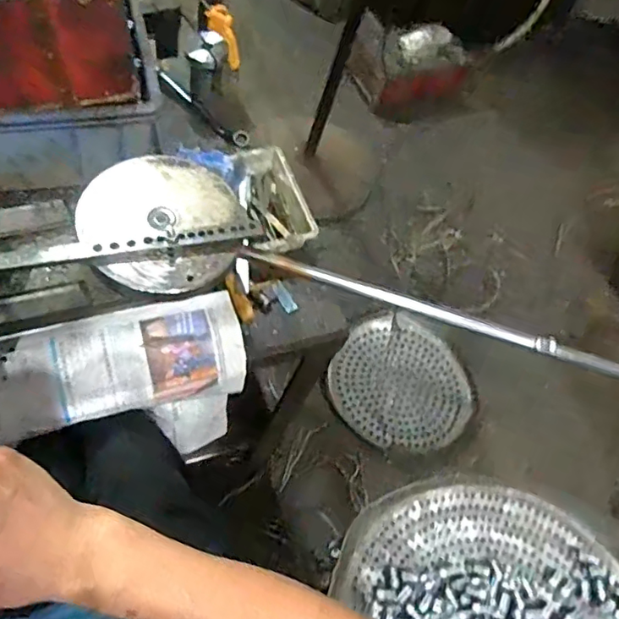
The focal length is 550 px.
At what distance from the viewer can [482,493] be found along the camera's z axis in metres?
0.74

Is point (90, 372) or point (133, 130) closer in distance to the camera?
point (90, 372)

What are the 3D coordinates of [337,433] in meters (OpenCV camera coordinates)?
(0.056, 0.316, 1.455)

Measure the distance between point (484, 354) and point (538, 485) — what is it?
335mm

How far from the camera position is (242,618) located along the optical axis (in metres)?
0.32

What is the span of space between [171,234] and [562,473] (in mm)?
1283

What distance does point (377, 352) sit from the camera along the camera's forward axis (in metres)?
1.58

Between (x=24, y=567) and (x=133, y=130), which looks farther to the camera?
(x=133, y=130)

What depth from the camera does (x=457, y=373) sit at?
158.3 cm

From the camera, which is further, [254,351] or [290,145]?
[290,145]

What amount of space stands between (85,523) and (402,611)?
473 millimetres

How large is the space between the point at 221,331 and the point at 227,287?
0.06 meters

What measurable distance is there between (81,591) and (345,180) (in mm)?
1636

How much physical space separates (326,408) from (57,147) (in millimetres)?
986

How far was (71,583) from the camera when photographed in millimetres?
287

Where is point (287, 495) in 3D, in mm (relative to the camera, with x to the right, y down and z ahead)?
(-66, 446, 1341)

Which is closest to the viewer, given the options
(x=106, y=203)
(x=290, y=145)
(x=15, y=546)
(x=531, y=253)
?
(x=15, y=546)

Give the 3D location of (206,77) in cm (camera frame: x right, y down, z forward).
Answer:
(-17.3, -38.2, 86.6)

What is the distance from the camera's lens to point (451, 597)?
2.213ft

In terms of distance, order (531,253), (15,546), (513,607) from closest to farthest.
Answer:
(15,546) → (513,607) → (531,253)

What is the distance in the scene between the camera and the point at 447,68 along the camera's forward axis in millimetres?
2087

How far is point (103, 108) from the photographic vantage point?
67.9cm

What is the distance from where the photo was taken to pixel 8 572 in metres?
0.27
